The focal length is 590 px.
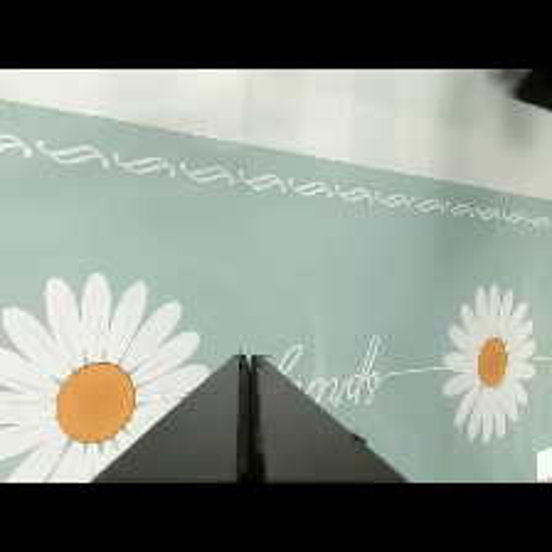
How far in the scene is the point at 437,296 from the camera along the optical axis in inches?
16.39

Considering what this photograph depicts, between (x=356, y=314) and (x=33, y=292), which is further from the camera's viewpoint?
(x=356, y=314)

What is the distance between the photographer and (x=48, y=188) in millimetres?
259

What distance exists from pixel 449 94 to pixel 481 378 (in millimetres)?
211

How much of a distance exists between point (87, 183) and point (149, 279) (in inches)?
2.11

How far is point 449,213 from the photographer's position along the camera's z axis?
1.379ft

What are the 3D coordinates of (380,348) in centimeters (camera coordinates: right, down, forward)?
(8.0, 4.1, 38.5)

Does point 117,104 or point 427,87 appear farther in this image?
point 427,87

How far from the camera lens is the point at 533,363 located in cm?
49.2

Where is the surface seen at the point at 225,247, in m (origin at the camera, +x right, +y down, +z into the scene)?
(-0.017, -0.020, 0.313)

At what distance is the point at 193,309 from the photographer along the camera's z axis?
0.304 metres

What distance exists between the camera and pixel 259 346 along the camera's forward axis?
329mm

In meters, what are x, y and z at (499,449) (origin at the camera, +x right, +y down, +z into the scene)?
(0.191, 0.130, 0.468)

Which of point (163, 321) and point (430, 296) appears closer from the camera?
point (163, 321)

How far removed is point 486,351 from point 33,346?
1.103 ft

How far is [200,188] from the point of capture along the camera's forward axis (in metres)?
0.303

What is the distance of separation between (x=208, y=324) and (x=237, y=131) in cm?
10.3

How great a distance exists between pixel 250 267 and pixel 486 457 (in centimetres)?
26.8

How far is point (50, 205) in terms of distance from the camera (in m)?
0.260

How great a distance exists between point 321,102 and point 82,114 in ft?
0.475

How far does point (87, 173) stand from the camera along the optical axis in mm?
269
